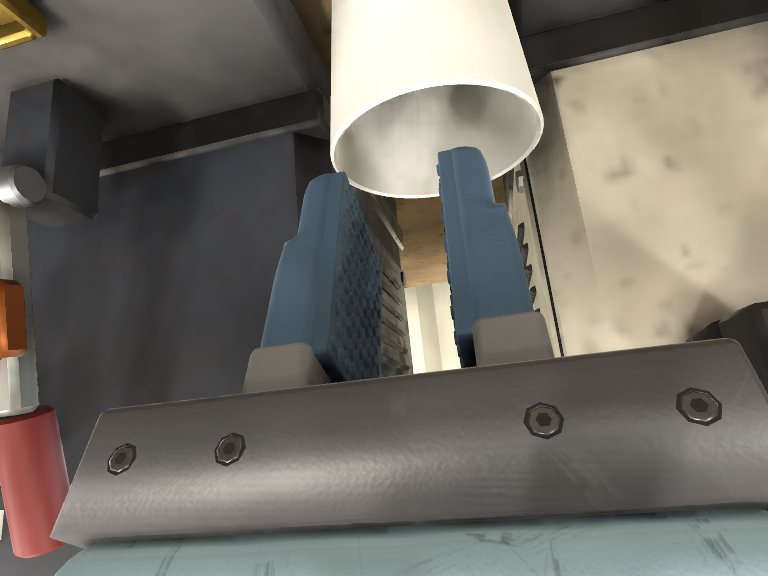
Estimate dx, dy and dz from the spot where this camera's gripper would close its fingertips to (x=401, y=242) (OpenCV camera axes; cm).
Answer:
(0.7, -1.4, 22.2)

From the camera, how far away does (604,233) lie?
16.3 centimetres

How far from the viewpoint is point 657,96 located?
0.169m

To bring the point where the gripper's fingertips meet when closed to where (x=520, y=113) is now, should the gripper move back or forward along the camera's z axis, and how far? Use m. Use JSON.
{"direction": "forward", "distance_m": 0.034}

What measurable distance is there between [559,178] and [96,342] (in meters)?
0.195

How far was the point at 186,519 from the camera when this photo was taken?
6.4 centimetres

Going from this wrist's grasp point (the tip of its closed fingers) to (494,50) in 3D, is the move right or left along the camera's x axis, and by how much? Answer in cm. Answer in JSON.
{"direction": "right", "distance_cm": 2.4}

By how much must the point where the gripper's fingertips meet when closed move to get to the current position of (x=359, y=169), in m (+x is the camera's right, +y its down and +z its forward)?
(-0.015, -0.024, 0.046)

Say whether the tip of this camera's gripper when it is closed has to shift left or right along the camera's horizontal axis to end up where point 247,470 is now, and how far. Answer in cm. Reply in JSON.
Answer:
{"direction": "left", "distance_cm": 2.5}

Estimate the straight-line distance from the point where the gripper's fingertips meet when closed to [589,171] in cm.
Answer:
8.0

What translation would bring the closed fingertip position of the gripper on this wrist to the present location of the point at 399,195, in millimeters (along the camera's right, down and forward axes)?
(0, -17, 56)

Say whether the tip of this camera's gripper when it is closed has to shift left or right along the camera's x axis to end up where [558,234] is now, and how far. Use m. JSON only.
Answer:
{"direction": "right", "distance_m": 0.057}

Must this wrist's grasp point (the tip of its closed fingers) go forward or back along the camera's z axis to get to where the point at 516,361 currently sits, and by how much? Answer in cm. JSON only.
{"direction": "back", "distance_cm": 5.8}

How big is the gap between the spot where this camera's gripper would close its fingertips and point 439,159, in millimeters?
23

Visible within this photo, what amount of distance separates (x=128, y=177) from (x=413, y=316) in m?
0.463

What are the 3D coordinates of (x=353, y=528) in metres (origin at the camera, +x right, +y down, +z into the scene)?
(-0.004, 0.030, 0.061)

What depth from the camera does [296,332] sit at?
0.088 m

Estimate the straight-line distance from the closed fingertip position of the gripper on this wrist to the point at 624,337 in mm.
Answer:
82

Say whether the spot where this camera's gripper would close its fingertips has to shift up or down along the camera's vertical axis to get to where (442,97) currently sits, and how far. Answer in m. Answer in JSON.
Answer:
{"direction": "up", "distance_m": 0.057}

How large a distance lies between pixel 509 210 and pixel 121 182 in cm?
21.9
